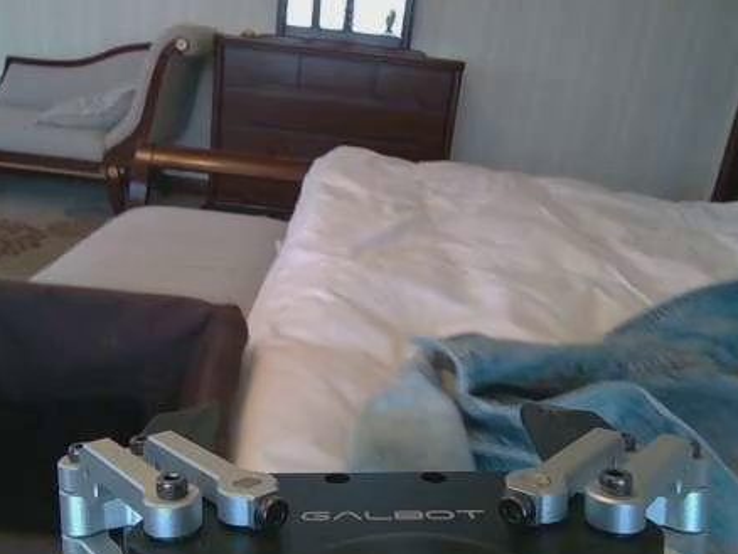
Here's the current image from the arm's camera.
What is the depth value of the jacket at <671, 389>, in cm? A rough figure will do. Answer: Approximately 55 cm
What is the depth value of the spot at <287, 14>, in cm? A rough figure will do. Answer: Approximately 338 cm
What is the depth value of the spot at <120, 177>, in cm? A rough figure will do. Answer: Approximately 291 cm
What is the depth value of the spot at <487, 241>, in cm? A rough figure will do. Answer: Approximately 105 cm
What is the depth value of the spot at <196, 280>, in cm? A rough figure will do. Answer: Approximately 122 cm
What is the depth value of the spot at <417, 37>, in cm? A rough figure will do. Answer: Approximately 349 cm
